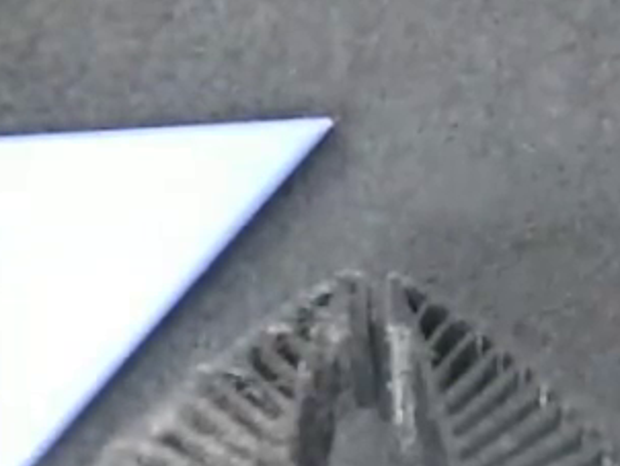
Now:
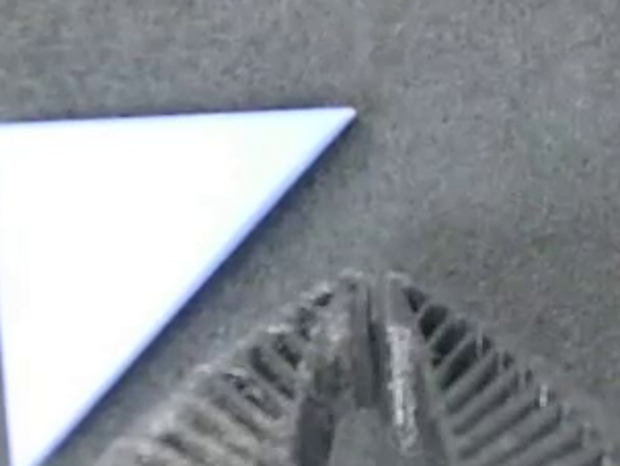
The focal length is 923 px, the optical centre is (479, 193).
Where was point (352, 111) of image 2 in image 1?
[329, 122]
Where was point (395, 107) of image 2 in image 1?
[372, 117]
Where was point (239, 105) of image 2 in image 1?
[217, 117]
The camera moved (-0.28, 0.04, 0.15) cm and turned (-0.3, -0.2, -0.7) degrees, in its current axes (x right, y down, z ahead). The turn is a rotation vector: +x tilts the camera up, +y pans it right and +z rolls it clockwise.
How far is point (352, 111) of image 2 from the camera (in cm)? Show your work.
Match in image 1: (329, 122)
Lens distortion: small
Without the rotation = (329, 122) rotated by (0.3, 0.2, 0.7) degrees = (333, 115)
Parallax in x = 333 - 352 = -19 px
Pixels from centre = 333 - 479 = -146 px
Depth = (focal length × move right - pixels from centre × move ahead) / parallax = (923 × (-0.28) - (-146) × 0.15) / (-19) = (-258.44 - (-21.9)) / (-19) = -236.54 / (-19) = 12.4 cm
